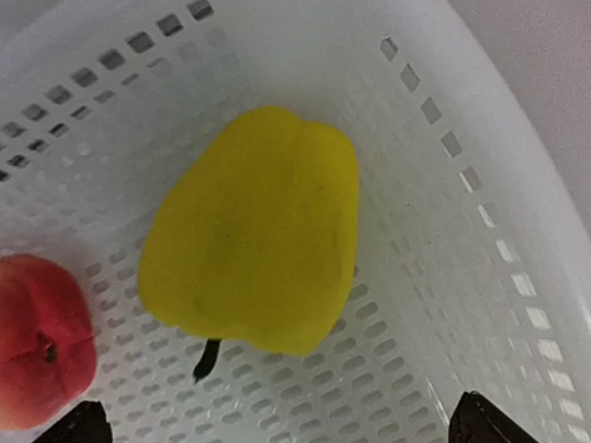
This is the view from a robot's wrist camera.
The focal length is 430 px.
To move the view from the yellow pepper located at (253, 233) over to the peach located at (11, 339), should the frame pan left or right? left
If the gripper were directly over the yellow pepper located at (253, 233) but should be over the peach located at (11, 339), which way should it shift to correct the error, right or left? left
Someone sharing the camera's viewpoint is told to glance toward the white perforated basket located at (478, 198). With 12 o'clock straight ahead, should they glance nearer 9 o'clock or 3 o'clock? 3 o'clock
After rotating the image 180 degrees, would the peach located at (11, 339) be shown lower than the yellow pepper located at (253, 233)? no
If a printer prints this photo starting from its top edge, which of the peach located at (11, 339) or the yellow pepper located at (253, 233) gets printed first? the yellow pepper
